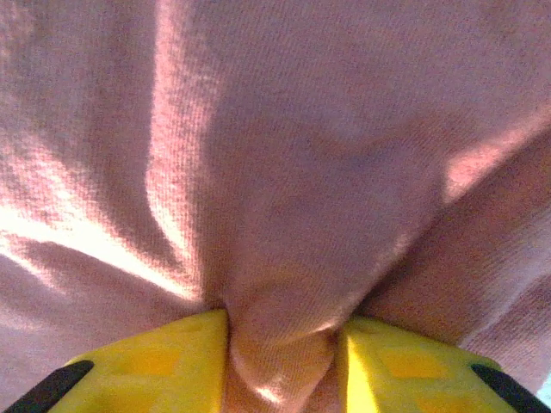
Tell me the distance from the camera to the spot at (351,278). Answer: The depth at the spot at (351,278) is 7.7 cm.
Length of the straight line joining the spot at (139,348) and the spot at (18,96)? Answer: The straight-line distance between the spot at (139,348) and the spot at (18,96) is 6.6 cm.
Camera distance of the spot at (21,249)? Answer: The spot at (21,249) has a depth from the camera of 9.2 cm.
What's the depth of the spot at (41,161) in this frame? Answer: The camera's distance to the spot at (41,161) comes out to 8.3 cm.
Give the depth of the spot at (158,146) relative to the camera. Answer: The spot at (158,146) is at a depth of 7.8 cm.
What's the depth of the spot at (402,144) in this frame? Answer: The photo places the spot at (402,144) at a depth of 7.1 cm.
